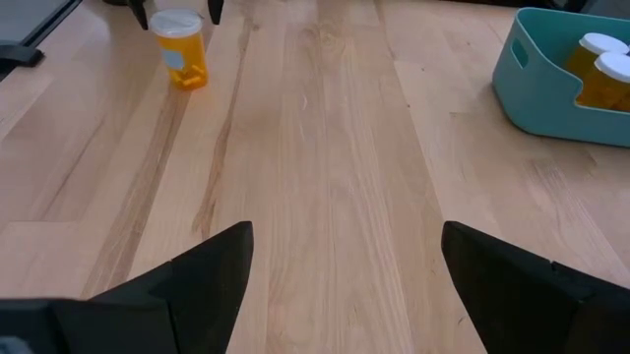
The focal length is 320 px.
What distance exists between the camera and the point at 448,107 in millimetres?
361

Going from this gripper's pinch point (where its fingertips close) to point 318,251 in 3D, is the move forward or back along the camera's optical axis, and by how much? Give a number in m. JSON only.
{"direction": "forward", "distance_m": 0.126}

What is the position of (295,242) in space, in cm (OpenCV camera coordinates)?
(-1.6, 4.8, 23.8)

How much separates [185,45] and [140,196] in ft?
0.489

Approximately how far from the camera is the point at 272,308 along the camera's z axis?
20.7 centimetres

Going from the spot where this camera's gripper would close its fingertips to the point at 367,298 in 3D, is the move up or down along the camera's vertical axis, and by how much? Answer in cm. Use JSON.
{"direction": "down", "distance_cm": 6.3}

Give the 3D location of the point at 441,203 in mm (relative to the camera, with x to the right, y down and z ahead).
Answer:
(107, 21, 275)

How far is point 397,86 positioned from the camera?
0.377m

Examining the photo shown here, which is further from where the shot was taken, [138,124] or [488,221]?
[138,124]

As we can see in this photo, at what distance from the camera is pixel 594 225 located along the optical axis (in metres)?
0.275

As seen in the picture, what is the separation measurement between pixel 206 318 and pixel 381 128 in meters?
0.284

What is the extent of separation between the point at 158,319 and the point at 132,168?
0.247 m

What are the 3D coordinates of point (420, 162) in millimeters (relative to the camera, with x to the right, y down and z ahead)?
(98, -15, 302)

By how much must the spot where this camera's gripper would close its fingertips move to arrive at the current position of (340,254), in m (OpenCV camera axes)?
(0.006, 0.037, 0.127)

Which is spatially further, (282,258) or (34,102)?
(34,102)

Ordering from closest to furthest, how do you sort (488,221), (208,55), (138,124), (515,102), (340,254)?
(340,254) → (488,221) → (138,124) → (515,102) → (208,55)

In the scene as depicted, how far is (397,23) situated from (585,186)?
0.330 meters

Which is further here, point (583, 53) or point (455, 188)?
point (583, 53)

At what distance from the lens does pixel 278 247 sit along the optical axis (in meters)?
0.234

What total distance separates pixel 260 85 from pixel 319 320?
0.253 m

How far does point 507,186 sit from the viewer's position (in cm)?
29.4

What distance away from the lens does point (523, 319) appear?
70 millimetres

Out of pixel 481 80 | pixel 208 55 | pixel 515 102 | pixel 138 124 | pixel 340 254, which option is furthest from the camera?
pixel 481 80

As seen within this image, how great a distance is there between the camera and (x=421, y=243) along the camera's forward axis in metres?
0.248

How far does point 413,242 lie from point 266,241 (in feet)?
0.372

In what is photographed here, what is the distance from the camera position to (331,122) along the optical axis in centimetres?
32.6

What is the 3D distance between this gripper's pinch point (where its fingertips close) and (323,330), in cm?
12.1
